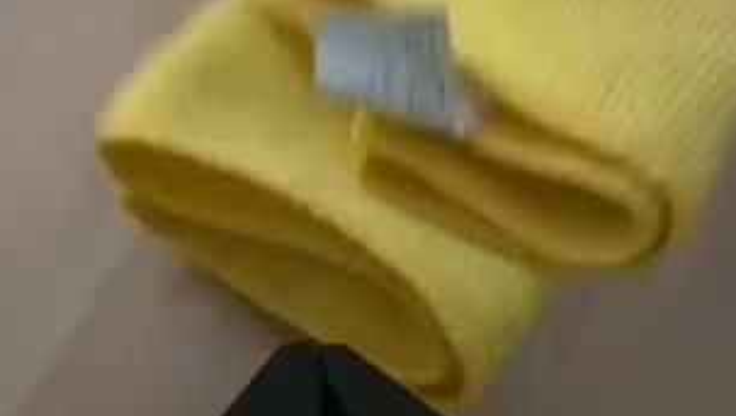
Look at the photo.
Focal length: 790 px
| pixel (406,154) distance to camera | 115 mm |
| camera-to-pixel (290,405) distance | 82 mm |
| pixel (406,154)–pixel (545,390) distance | 56 mm |
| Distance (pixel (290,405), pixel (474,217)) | 45 mm |
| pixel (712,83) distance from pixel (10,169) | 112 mm |
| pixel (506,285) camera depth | 115 mm |
